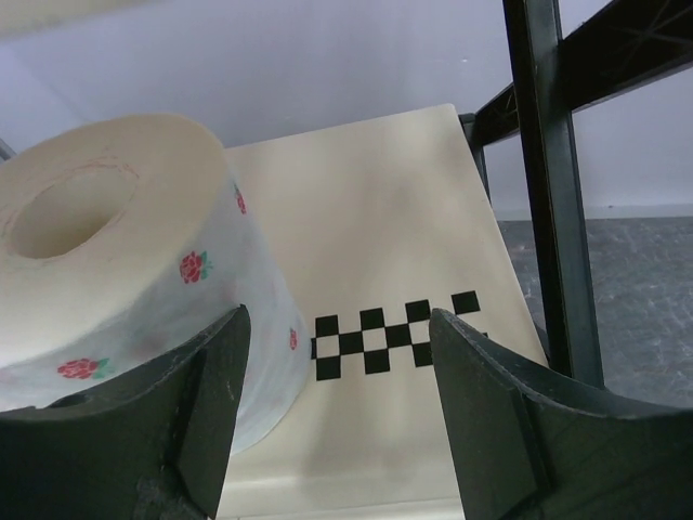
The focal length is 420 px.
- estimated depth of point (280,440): 192 mm.
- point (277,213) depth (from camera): 280 mm.
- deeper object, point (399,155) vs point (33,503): Point (399,155).
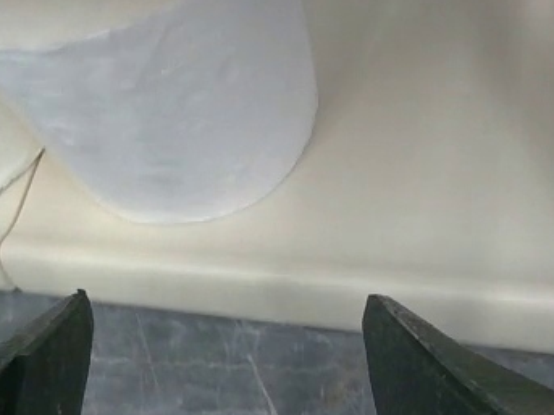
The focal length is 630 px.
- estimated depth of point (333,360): 235 mm.
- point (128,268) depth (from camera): 241 mm.
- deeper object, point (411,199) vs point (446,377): Point (411,199).
